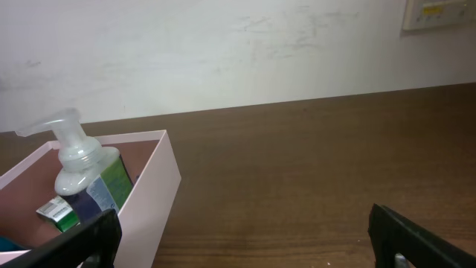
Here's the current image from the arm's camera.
Input: What's the approach-axis offset to the bottle at column 93, row 183 from the fingertips in inches?
Output: 5.5 in
Input: How far do I need to slide sideways to line up with the bottle at column 93, row 183 in inches?
Output: Left: 6.1 in
